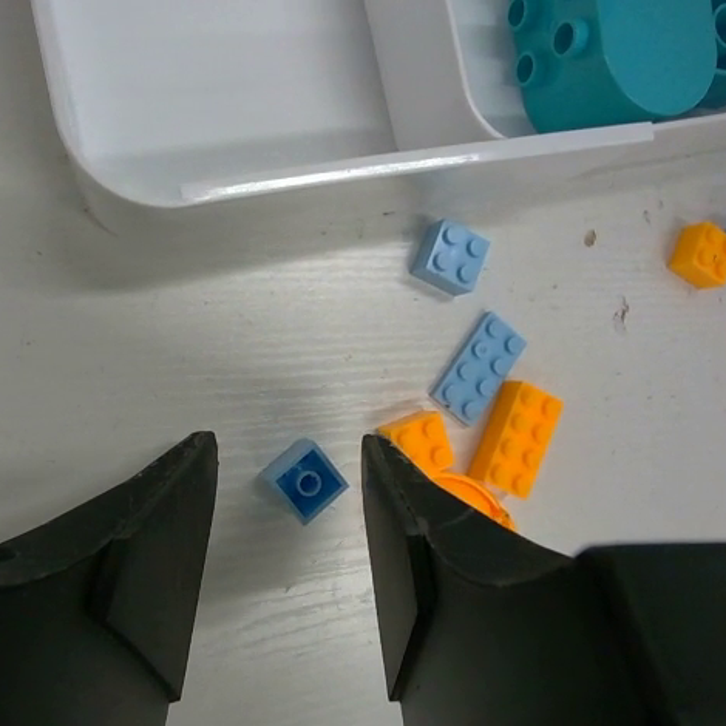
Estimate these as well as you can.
Treating the image as a 2D array with row 0 at the bottom, is the small blue brick at (451, 254) in a higher-numbered row than the blue lego at (468, 385)? yes
If fog creeps into the image from the top edge, which of the orange brick at (521, 425) or the small blue brick at (451, 254) is swallowed first? the small blue brick
Assuming grippers parked at each side edge of the image and the closer one picks things up, will the right gripper pick up the orange brick at (521, 425)? yes
